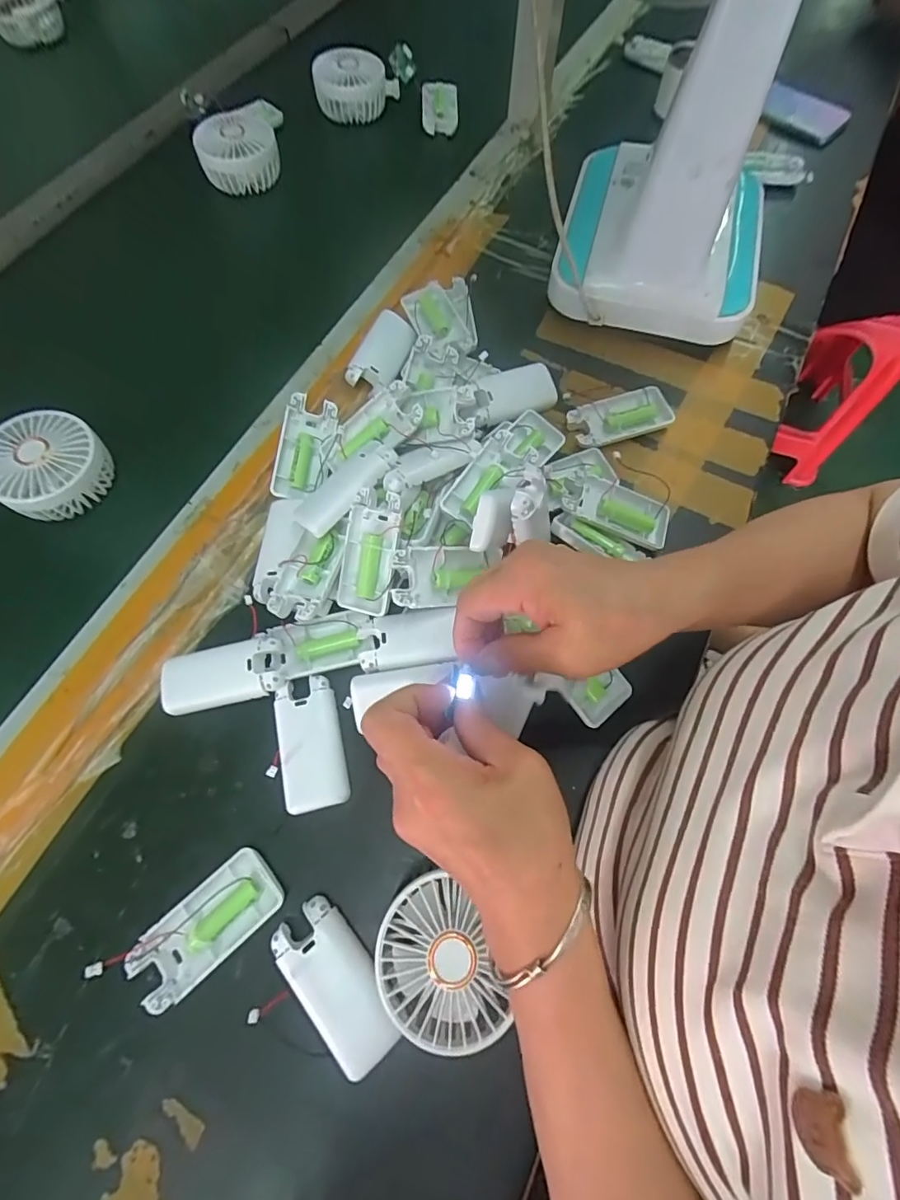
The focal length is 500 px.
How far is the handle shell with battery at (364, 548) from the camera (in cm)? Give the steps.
Edges: (392, 496), (373, 616)
Physical span ≈ 9.2 cm
Span in pixels = √((392 − 373)² + (616 − 496)²) = 121 px
Distance from the camera = focal length × physical span ÷ span in pixels = 500 × 9.2 ÷ 121 = 38.0 cm
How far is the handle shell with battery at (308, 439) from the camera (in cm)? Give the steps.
Edges: (303, 393), (280, 498)
Physical span ≈ 9.5 cm
Span in pixels = √((303 − 280)² + (498 − 393)²) = 107 px
Distance from the camera = focal length × physical span ÷ span in pixels = 500 × 9.5 ÷ 107 = 44.4 cm
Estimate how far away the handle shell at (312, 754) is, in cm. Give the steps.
Edges: (309, 677), (331, 807)
Physical span ≈ 9.5 cm
Span in pixels = √((331 − 309)² + (807 − 677)²) = 132 px
Distance from the camera = focal length × physical span ÷ span in pixels = 500 × 9.5 ÷ 132 = 36.0 cm
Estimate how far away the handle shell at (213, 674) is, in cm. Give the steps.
Edges: (159, 693), (280, 660)
Physical span ≈ 9.4 cm
Span in pixels = √((280 − 159)² + (693 − 660)²) = 125 px
Distance from the camera = focal length × physical span ÷ span in pixels = 500 × 9.4 ÷ 125 = 37.6 cm
